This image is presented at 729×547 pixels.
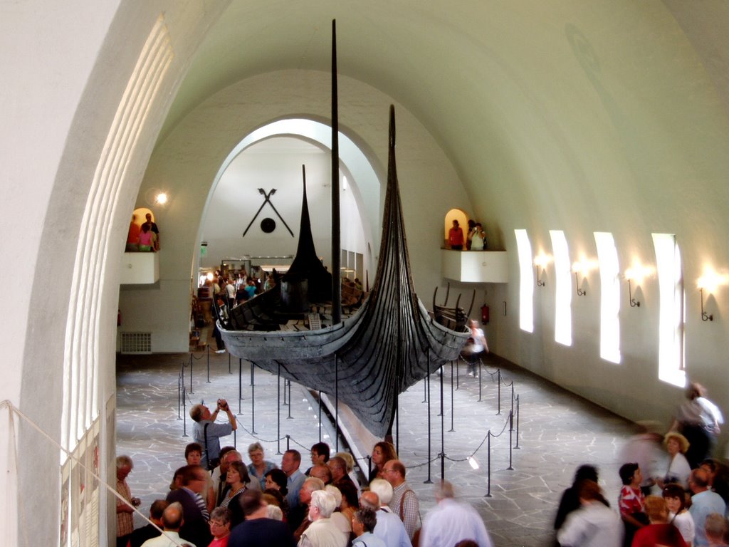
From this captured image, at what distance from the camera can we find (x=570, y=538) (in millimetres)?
5918

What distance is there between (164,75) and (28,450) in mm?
2776

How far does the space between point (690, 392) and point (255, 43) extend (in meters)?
11.3

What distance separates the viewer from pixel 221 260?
3853cm

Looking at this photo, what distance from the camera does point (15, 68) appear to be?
4.07 meters

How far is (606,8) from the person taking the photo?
1099 cm

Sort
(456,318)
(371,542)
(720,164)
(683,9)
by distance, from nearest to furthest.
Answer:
(371,542) → (683,9) → (720,164) → (456,318)

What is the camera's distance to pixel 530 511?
976cm

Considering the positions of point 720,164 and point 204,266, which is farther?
point 204,266

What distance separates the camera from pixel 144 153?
21.8 ft

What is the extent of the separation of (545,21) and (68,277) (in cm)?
950

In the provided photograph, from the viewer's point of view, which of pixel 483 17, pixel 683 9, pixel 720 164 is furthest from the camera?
pixel 483 17

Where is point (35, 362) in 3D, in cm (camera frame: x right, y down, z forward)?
(-153, 42, 437)

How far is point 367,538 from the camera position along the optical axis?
554 centimetres

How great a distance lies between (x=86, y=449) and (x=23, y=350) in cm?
214

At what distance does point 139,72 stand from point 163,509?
279 cm

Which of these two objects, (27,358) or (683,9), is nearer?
(27,358)

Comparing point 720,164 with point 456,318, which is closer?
point 720,164

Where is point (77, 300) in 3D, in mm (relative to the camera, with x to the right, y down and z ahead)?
(-1694, 162, 5543)

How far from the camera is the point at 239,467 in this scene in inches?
281

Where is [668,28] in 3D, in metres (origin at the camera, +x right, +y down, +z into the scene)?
(3.25, -2.62, 10.03)

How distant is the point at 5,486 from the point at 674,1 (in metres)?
7.34

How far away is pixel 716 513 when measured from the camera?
561 centimetres
